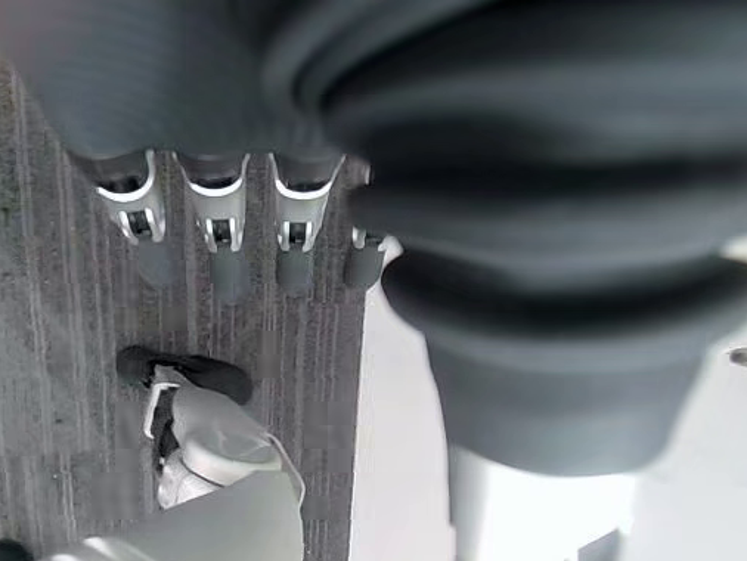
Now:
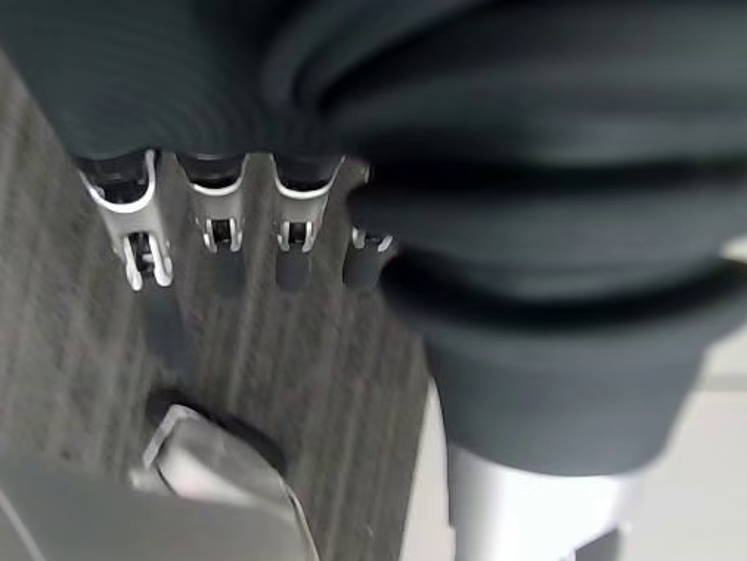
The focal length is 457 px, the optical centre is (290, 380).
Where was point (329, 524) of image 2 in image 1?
[295, 432]
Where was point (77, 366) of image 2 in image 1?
[47, 344]
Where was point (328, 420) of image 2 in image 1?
[279, 347]
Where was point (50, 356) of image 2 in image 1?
[20, 339]
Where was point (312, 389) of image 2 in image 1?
[260, 323]
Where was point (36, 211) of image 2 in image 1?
out of view
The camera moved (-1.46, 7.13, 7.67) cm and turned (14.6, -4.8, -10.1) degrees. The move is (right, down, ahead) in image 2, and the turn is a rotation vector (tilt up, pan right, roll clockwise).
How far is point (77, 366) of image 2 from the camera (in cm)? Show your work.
Match in image 1: (47, 344)
Lens distortion: small
Without the rotation = (47, 344) rotated by (-14.6, 4.8, 10.1) degrees = (93, 422)
Disparity in y = 422 − 366 = 56 px
Pixels from centre = 422 − 380 = 42 px
Depth = (focal length × move down − pixels from centre × move ahead) / disparity = (457 × 7.13 − 42 × 7.67) / 56 = (3258.41 − 322.14) / 56 = 2936.27 / 56 = 52.4 cm
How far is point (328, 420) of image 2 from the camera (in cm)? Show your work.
Match in image 1: (279, 347)
Lens distortion: small
Without the rotation = (279, 347) rotated by (-14.6, 4.8, 10.1) degrees = (313, 466)
Disparity in y = 466 − 420 = 46 px
Pixels from centre = 466 − 380 = 86 px
Depth = (focal length × move down − pixels from centre × move ahead) / disparity = (457 × 7.13 − 86 × 7.67) / 46 = (3258.41 − 659.62) / 46 = 2598.79 / 46 = 56.5 cm
